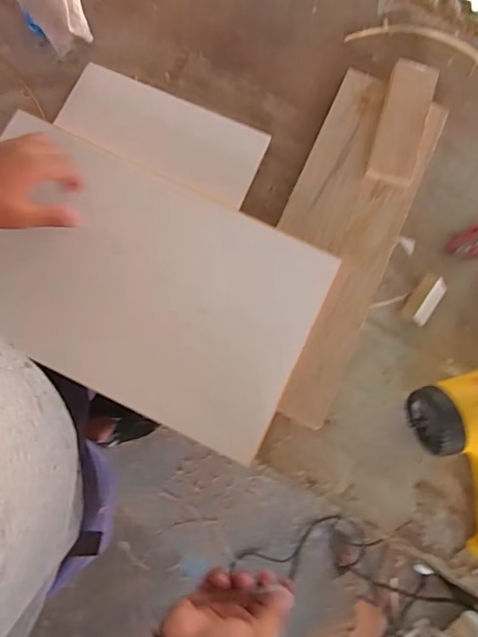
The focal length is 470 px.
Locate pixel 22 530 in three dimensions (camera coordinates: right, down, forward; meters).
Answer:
(-0.157, 0.153, 0.332)

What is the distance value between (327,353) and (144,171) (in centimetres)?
29.2

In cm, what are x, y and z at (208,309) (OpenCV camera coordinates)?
(-3.5, -1.0, 51.1)

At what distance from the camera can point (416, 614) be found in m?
1.260

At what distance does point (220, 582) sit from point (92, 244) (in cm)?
36.4

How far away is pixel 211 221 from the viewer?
0.523 m

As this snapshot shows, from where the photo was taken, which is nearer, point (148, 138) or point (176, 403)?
point (176, 403)

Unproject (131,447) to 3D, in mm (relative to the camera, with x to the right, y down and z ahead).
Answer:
(-295, 347, 1259)

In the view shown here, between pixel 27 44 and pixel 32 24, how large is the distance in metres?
0.027

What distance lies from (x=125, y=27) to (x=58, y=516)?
57.3 centimetres

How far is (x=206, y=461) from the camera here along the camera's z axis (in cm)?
127.3

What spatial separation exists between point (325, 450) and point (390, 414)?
0.084m

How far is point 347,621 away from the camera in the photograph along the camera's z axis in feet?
4.040

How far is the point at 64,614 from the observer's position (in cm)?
114.2

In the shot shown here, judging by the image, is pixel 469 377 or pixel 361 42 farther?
pixel 361 42

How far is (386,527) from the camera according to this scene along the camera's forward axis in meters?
0.510

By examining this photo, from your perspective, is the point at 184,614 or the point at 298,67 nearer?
the point at 184,614

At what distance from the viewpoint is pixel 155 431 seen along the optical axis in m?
1.265

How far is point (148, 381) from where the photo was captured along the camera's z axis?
1.603 feet

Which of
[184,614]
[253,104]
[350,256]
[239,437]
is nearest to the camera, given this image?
[184,614]

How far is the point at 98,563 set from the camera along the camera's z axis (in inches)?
47.86

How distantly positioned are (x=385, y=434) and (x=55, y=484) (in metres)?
0.346

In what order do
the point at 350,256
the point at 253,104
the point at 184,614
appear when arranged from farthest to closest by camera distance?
the point at 253,104 → the point at 350,256 → the point at 184,614
